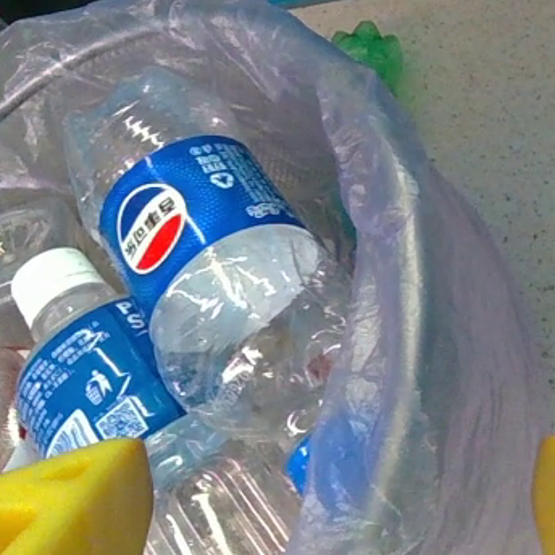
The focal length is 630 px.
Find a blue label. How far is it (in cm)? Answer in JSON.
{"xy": [202, 189], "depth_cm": 18.2}
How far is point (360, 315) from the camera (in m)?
0.154
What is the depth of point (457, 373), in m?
0.142
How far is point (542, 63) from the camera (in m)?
0.485
